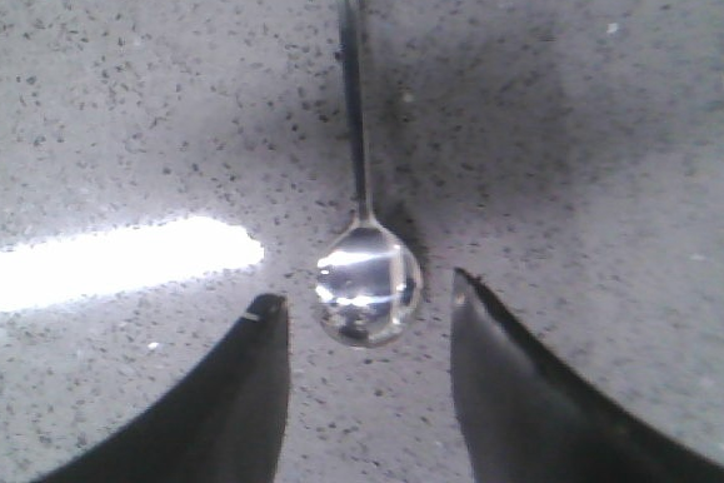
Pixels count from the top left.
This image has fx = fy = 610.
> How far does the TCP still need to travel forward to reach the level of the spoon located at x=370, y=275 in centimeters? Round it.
About 9 cm
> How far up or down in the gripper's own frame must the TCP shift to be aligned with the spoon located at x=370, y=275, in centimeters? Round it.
Down by 4 cm
